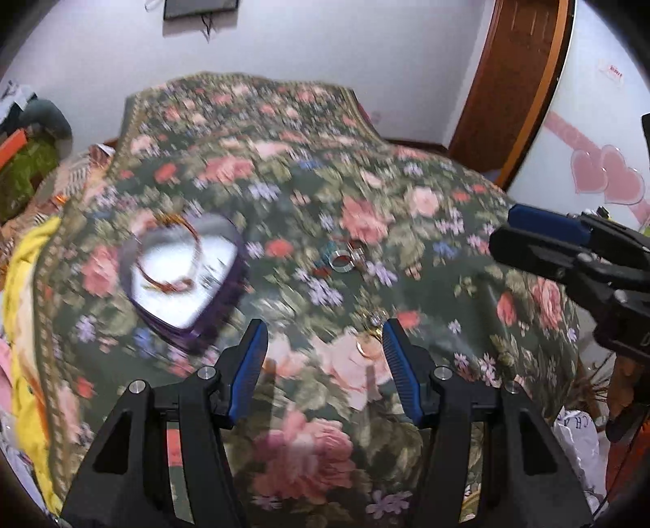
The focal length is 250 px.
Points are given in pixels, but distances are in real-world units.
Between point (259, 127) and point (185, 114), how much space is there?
0.280 metres

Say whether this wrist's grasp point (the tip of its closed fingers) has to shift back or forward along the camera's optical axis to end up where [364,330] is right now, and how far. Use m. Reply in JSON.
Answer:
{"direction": "forward", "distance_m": 0.047}

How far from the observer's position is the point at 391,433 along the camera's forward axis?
0.402ft

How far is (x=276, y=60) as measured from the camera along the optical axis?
1.080m

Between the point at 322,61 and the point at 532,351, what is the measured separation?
1.672m

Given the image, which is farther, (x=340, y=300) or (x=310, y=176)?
(x=310, y=176)

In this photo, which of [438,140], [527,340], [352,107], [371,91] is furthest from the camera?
[438,140]

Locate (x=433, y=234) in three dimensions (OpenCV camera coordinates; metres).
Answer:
(0.103, -0.026, 0.224)

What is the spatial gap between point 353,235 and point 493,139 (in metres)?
1.977

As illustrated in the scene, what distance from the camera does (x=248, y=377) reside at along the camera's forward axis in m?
0.082

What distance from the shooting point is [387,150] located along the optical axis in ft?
1.181

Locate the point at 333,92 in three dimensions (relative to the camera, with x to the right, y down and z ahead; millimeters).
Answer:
(24, -580, 713)

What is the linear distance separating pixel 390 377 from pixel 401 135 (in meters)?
2.141

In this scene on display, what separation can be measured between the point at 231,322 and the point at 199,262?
4.9 centimetres

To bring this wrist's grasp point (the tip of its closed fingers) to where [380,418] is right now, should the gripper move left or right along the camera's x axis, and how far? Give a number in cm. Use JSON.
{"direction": "right", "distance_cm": 3.5}

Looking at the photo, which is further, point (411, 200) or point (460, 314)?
point (411, 200)

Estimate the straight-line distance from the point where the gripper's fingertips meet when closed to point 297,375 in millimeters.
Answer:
43

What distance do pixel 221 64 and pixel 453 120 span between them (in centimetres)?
195.1

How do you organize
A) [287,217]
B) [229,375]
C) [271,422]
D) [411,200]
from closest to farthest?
[229,375], [271,422], [287,217], [411,200]

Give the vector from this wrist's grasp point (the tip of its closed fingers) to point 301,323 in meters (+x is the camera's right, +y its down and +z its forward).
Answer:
(-0.017, 0.008, 0.041)

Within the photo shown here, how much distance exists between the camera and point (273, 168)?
25.4 centimetres

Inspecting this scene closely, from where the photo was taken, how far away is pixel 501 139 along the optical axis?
1363 mm

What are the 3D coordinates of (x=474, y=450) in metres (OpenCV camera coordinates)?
(0.101, 0.128, 0.110)

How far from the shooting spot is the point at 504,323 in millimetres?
144

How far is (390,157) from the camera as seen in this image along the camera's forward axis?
12.94 inches

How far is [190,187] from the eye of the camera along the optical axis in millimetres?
221

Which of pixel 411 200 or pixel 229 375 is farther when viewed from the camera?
pixel 411 200
